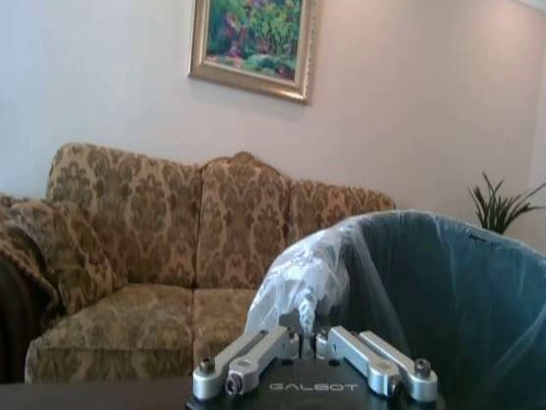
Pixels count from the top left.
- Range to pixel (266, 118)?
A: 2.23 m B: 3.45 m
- A
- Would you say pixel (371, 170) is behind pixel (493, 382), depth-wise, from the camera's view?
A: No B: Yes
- B
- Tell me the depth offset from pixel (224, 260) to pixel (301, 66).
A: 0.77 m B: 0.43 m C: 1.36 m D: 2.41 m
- B
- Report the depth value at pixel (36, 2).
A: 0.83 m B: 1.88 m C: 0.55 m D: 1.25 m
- B
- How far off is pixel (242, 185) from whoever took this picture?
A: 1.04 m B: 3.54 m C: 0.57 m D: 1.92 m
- D
